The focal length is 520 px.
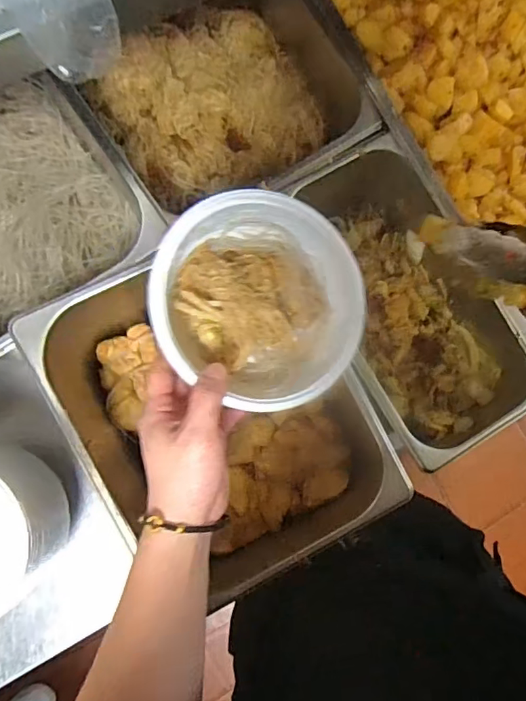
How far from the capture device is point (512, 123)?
61.9cm

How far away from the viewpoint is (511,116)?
60.6 centimetres

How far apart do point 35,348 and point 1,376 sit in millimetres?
209

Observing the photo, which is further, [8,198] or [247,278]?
[8,198]

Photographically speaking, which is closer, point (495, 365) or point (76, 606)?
point (495, 365)

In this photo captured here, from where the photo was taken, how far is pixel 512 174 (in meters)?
0.613

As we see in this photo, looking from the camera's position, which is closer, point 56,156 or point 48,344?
point 48,344

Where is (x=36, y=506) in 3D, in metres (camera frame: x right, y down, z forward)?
(-0.206, 0.148, 0.505)

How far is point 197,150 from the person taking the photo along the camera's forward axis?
2.106ft

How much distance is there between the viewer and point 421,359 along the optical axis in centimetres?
59.9

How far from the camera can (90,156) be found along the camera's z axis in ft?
2.117

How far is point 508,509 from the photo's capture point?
1.332 metres

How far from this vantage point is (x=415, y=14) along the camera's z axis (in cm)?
59.4

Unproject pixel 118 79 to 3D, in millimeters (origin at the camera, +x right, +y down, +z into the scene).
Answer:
(-152, -296, 644)

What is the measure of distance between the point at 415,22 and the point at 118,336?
1.559ft

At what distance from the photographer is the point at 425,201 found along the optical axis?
2.027 ft

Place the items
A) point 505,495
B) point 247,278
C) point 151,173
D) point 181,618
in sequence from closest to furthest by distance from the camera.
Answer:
point 181,618
point 247,278
point 151,173
point 505,495

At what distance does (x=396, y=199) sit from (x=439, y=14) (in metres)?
0.194

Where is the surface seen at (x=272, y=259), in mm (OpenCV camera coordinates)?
(13, -76, 466)

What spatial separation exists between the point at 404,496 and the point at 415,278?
258mm

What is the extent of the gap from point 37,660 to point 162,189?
0.555 meters

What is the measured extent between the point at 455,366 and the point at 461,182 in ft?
0.711

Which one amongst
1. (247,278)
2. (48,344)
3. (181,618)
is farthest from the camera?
(48,344)
